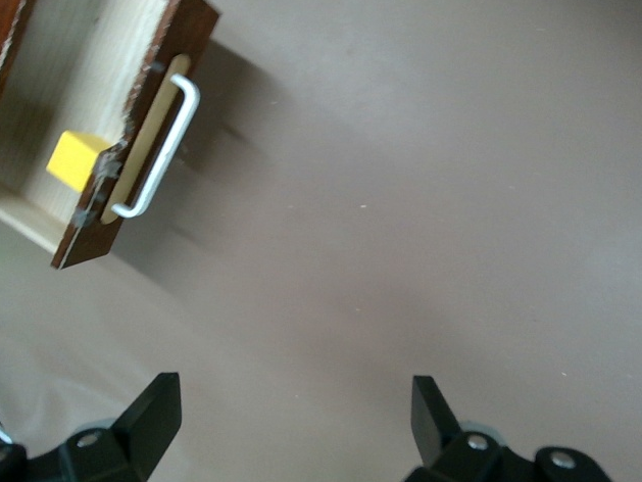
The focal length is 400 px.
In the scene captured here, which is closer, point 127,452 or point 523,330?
point 127,452

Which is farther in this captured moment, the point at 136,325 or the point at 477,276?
the point at 136,325

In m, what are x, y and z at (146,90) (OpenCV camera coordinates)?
(-0.173, -0.149, 0.390)

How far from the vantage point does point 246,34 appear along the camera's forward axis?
53.6 centimetres

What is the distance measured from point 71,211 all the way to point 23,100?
5.63 inches

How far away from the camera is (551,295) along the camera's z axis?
0.509 metres

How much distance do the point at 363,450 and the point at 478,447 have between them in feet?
1.853

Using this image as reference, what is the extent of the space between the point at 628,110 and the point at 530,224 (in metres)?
0.169

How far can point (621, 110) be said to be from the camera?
461mm

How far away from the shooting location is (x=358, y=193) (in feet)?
1.769

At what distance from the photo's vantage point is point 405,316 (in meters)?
0.552

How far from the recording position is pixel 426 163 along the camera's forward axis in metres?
0.515

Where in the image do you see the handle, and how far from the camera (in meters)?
[171,144], 0.426 meters

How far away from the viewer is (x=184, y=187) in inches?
23.20

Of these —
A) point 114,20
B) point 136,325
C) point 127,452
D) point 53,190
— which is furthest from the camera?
point 136,325

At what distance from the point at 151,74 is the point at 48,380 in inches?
23.93

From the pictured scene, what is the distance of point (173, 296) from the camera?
622mm

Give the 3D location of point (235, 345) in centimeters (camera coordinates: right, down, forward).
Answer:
(-13.3, 16.2, 61.4)
